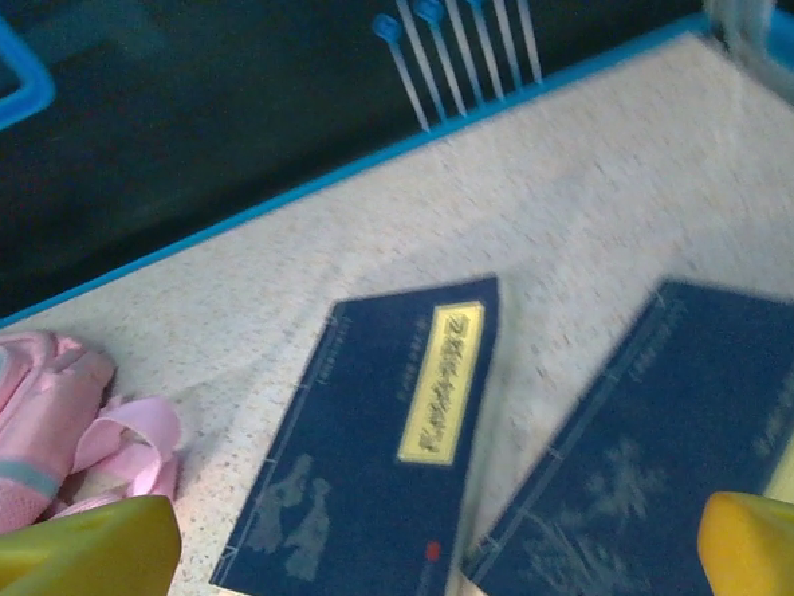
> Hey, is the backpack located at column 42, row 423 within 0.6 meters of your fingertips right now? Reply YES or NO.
YES
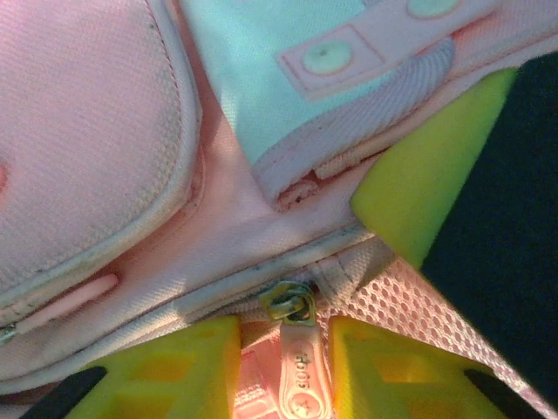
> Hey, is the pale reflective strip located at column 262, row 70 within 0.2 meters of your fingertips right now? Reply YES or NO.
YES
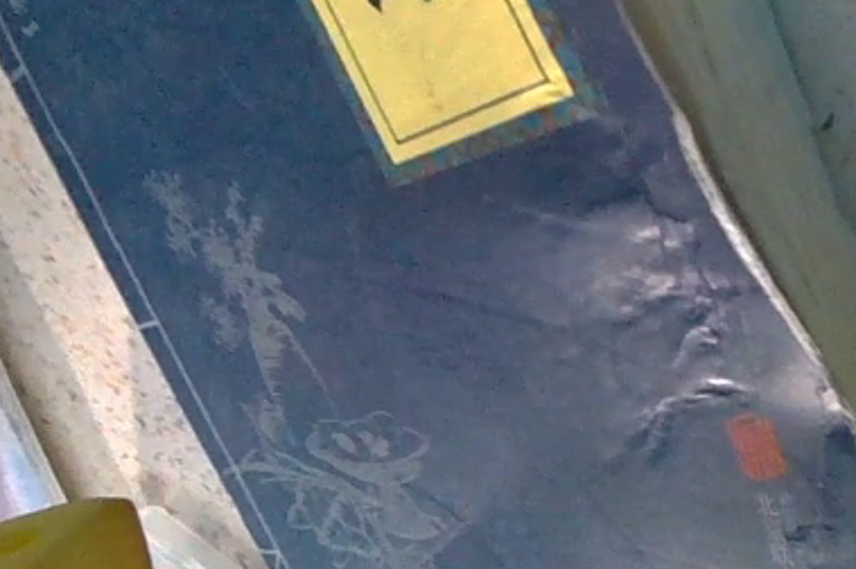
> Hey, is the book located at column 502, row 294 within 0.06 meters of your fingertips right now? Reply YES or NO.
YES
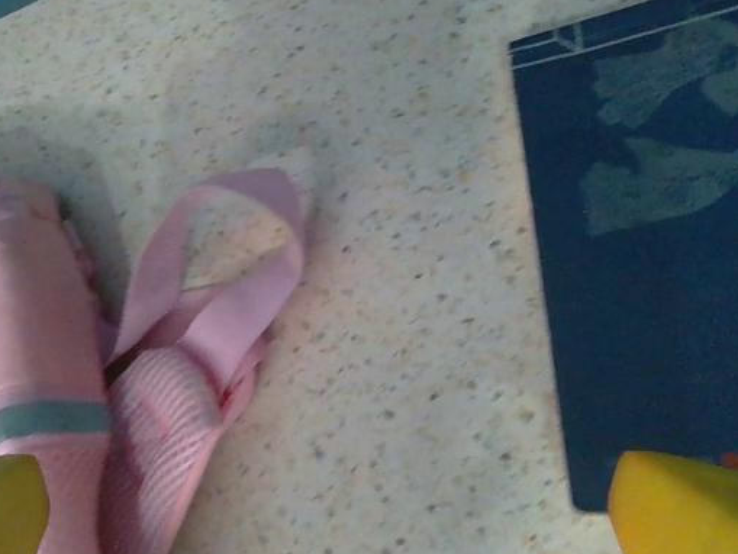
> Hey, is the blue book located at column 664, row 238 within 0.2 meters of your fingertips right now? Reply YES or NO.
YES
